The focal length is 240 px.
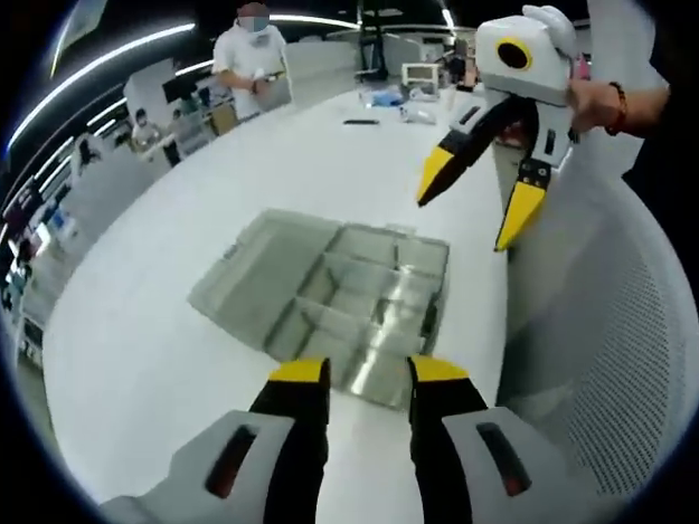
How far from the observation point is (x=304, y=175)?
45.7 cm

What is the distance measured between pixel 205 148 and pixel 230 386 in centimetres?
109.8

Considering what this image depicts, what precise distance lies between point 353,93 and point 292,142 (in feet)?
2.961

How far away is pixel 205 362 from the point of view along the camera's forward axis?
0.705 ft

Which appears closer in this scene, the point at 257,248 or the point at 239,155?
the point at 257,248

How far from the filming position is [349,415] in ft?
0.566

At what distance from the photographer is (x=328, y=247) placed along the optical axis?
0.249 meters

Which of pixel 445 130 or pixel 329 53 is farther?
pixel 329 53

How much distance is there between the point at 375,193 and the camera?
1.244 feet

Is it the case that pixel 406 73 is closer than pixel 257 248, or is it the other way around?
pixel 257 248

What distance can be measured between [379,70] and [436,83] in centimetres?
100.0

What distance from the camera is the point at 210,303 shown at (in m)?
0.222

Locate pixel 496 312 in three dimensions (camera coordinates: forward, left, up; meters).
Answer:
(0.213, -0.154, -0.054)

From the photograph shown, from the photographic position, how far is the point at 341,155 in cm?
50.0

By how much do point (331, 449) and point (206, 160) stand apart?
929 mm

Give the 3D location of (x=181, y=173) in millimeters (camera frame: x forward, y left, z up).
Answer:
(686, 637, 324)

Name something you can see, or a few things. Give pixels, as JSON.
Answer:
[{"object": "white table", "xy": [151, 342]}, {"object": "clear plastic compartment box", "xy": [369, 320]}]

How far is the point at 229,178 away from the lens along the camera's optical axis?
0.525m
